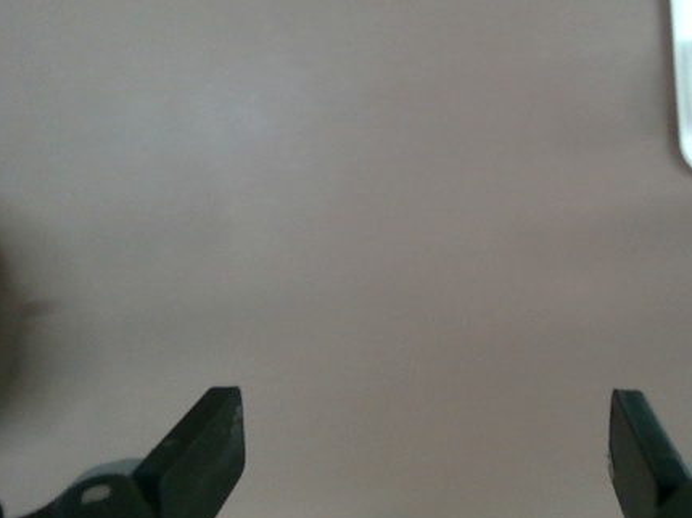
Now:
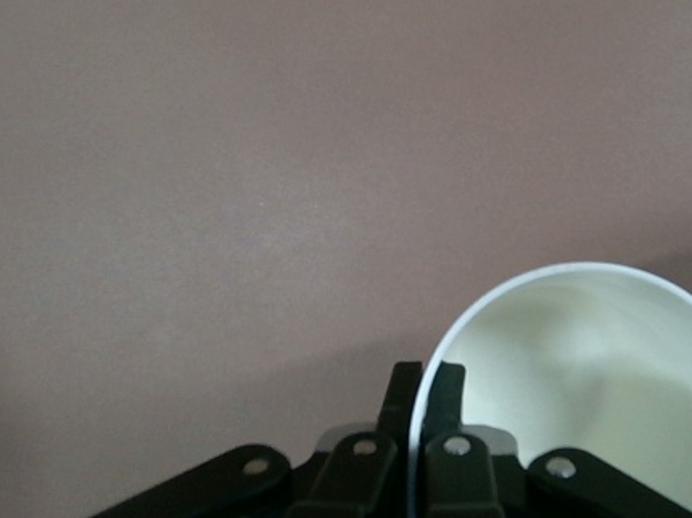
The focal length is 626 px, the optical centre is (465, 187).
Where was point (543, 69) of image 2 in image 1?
[396, 123]
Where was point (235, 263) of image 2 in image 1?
[207, 216]
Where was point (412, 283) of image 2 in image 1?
[310, 239]
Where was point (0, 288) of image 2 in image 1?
[65, 217]
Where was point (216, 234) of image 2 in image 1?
[196, 199]
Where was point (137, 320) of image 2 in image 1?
[148, 243]
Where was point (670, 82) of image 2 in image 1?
[469, 140]
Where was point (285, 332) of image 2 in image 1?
[235, 258]
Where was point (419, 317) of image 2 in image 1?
[312, 258]
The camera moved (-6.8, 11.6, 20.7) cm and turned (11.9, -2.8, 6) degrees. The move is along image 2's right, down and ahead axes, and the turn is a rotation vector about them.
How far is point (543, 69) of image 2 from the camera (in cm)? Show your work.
In image 1: (396, 123)
Lens distortion: small
Corrected for the turn = (396, 123) rotated by (-11.9, 2.8, -6) degrees = (427, 259)
Disparity in y = 259 - 69 = 190 px
Pixels from centre = 259 - 187 = 72 px
Depth = (focal length * move down - pixels from centre * move ahead) / disparity = (626 * 11.6 - 72 * 20.7) / 190 = (7261.6 - 1490.4) / 190 = 5771.2 / 190 = 30.4 cm
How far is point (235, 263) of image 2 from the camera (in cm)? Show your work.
In image 1: (207, 216)
Lens distortion: small
Corrected for the turn = (207, 216) rotated by (-11.9, 2.8, -6) degrees = (245, 374)
Disparity in y = 374 - 263 = 111 px
Pixels from centre = 374 - 187 = 187 px
Depth = (focal length * move down - pixels from centre * move ahead) / disparity = (626 * 11.6 - 187 * 20.7) / 111 = (7261.6 - 3870.9) / 111 = 3390.7 / 111 = 30.5 cm
